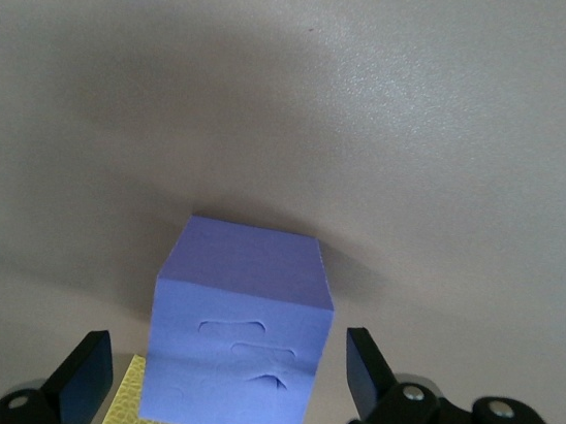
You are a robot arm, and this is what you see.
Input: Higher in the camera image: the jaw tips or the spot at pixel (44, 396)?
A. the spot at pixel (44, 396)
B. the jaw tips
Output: B
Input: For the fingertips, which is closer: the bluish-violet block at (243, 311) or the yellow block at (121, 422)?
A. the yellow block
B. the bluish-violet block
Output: B
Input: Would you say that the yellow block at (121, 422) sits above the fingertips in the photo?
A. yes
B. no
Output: B
